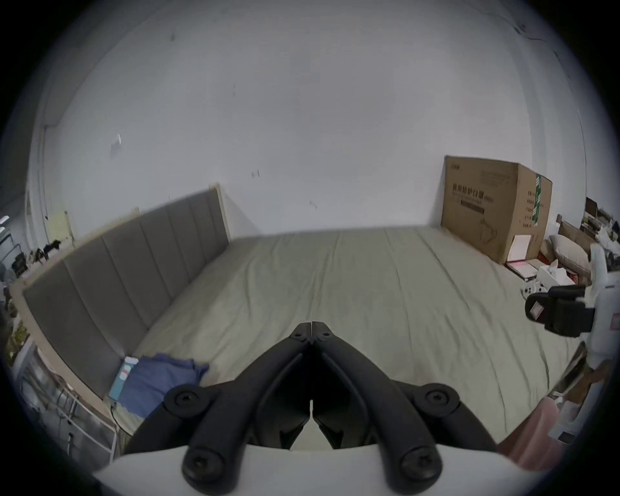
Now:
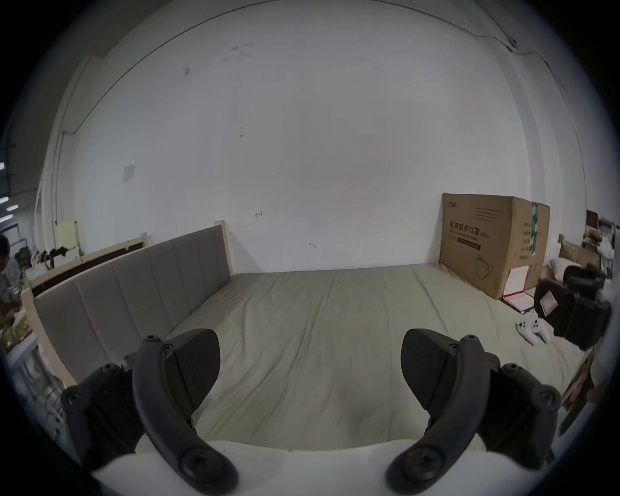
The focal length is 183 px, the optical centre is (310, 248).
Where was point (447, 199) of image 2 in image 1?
[449, 162]
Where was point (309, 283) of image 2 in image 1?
[312, 242]
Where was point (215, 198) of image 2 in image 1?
[209, 162]
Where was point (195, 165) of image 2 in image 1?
[186, 130]
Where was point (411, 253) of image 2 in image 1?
[413, 214]
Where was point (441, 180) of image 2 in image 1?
[444, 143]
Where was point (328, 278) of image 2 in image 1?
[331, 238]
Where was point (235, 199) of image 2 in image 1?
[230, 160]
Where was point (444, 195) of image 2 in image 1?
[446, 157]
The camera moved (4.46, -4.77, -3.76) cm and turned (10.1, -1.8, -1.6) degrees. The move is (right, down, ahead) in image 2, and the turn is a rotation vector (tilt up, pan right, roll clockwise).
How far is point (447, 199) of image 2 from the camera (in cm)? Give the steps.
In image 1: (449, 162)
Lens distortion: too large to triangulate
Depth ≈ 99.5 cm
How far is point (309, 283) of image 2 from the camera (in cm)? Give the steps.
In image 1: (312, 242)
Lens distortion: small
Corrected for the turn = (312, 242) rotated by (-10.1, 1.8, 1.6) degrees = (318, 275)
Disparity in x = 318 - 309 = 9 px, too small to triangulate
Depth ≈ 100.3 cm
